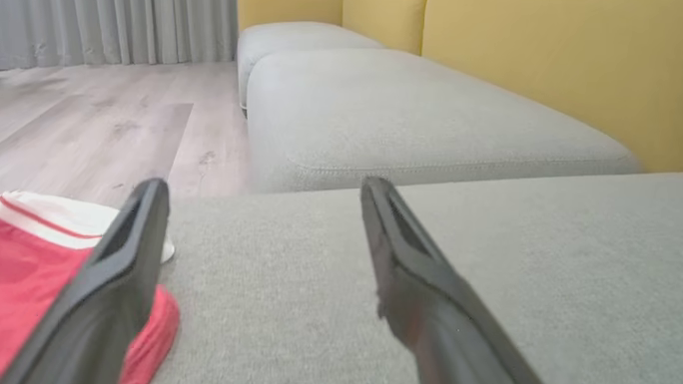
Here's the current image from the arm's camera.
In this image, the depth of the spot at pixel 175,157 is roughly 65.7 in.
The z-distance from the camera to the spot at pixel 573,150 is 31.4 in.
As far as I can tell, the spot at pixel 287,268 is 14.1 in from the camera.
The camera sees the spot at pixel 22,44 at a depth of 128.0 in.
